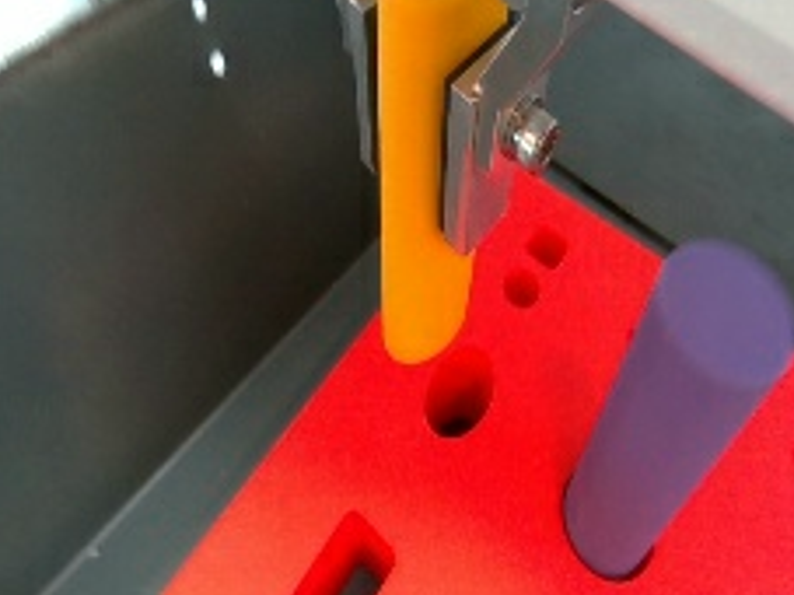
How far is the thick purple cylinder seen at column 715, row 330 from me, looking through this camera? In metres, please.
about 0.129 metres
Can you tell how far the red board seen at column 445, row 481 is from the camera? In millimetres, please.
about 216 millimetres
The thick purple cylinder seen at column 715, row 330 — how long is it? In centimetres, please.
about 10.4 centimetres
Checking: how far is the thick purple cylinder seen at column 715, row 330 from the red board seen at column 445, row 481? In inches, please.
about 4.6 inches
